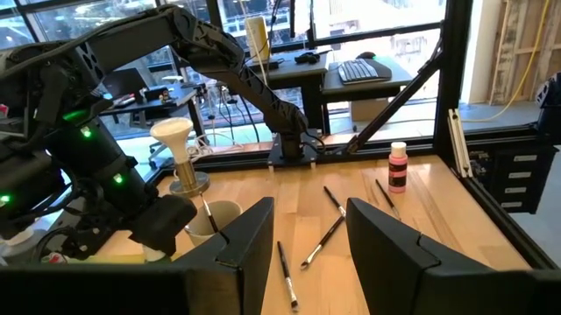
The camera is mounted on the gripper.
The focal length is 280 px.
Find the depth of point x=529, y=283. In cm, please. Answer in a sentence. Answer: Seen from the camera, point x=529, y=283 lies at a depth of 3.5 cm.
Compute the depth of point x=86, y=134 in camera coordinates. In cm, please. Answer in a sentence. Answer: The camera is separated from point x=86, y=134 by 28.0 cm.
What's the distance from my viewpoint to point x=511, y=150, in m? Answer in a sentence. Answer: Looking through the camera, point x=511, y=150 is about 0.646 m away.
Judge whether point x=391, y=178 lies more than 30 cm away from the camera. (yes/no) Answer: yes
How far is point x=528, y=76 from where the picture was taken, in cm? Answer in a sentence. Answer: From where the picture was taken, point x=528, y=76 is about 290.6 cm away.
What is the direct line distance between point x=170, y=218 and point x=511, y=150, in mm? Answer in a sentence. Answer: The distance from point x=170, y=218 to point x=511, y=150 is 737 mm.
